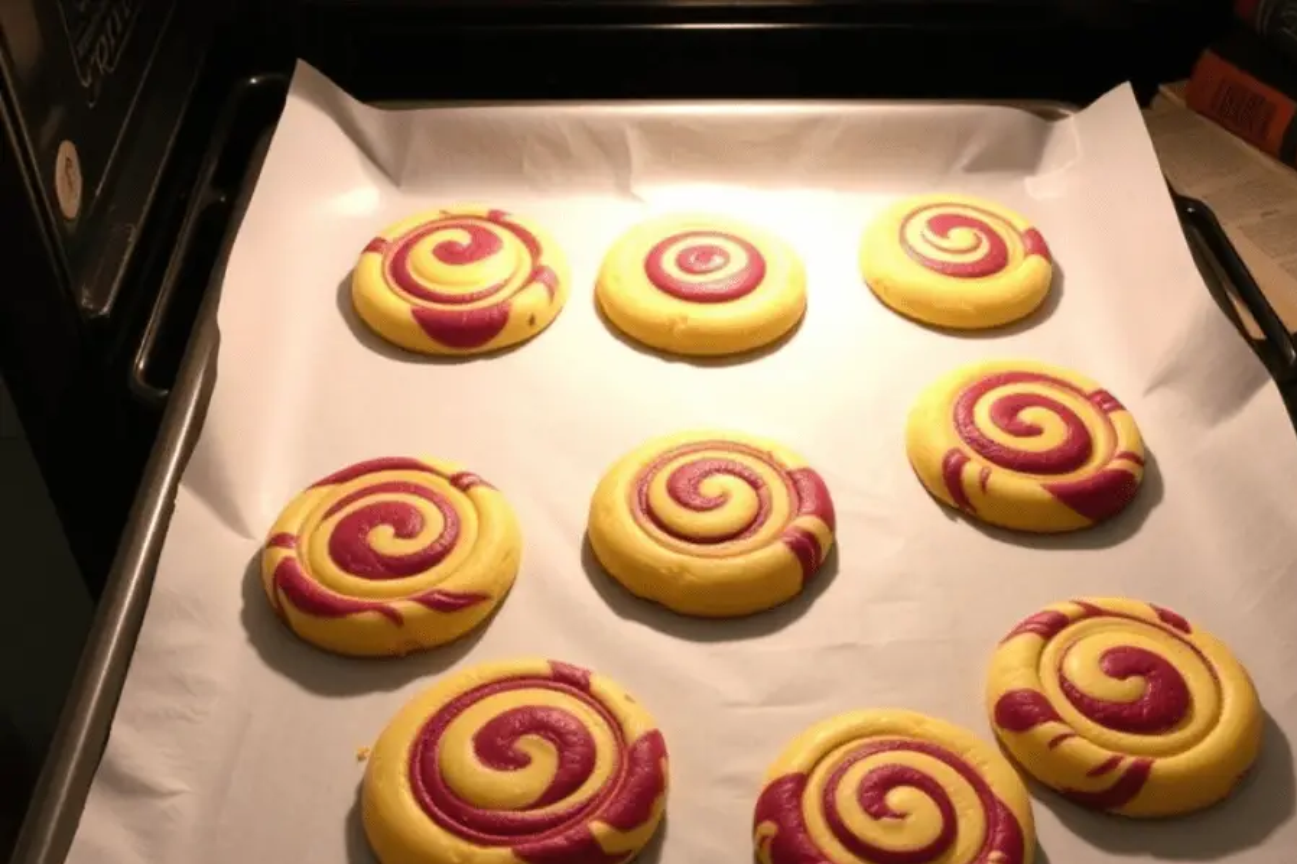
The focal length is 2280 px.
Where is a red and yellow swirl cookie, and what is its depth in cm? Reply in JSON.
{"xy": [514, 786], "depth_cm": 54.7}
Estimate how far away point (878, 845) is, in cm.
53.8
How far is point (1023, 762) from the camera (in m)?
0.567
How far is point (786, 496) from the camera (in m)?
0.623
